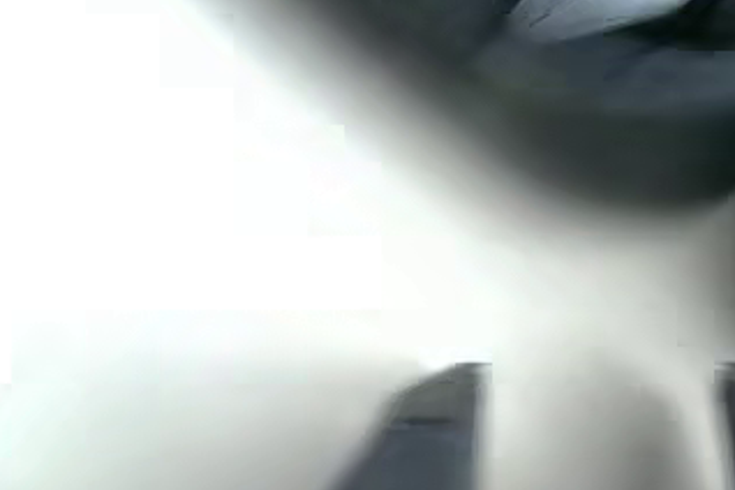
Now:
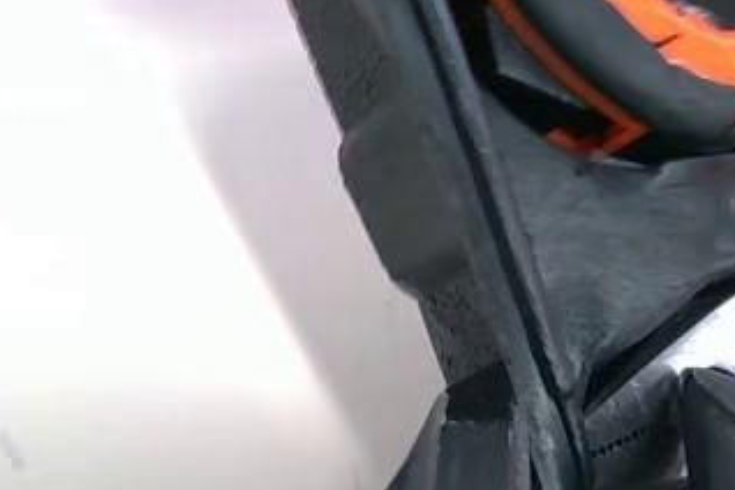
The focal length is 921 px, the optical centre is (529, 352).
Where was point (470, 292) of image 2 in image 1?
moved
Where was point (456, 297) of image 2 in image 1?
moved
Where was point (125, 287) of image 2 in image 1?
out of view
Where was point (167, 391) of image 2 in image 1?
out of view
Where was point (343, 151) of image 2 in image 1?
out of view
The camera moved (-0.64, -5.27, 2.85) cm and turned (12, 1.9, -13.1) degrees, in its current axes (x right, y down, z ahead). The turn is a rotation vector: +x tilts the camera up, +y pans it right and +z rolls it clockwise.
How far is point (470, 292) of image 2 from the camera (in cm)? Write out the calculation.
Match in image 1: it moved, so can't triangulate
Depth ≈ 8.7 cm
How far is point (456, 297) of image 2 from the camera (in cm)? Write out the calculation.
Match in image 1: it moved, so can't triangulate
Depth ≈ 9.0 cm
